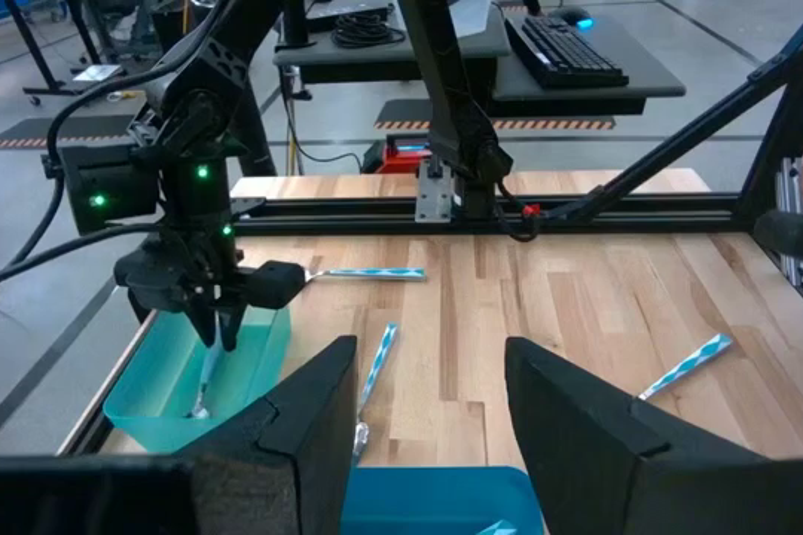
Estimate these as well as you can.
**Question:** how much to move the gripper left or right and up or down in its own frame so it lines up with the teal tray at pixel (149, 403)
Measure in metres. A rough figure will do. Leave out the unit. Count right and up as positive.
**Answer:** [-0.25, -0.23]

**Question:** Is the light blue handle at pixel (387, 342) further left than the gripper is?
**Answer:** Yep

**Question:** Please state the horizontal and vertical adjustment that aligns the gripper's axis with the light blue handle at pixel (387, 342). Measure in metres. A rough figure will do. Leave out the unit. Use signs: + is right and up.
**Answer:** [-0.01, -0.19]

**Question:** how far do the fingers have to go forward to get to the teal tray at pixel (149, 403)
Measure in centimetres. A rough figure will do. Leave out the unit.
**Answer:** 30

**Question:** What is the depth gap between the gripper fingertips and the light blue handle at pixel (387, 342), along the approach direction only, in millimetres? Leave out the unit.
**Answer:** 367

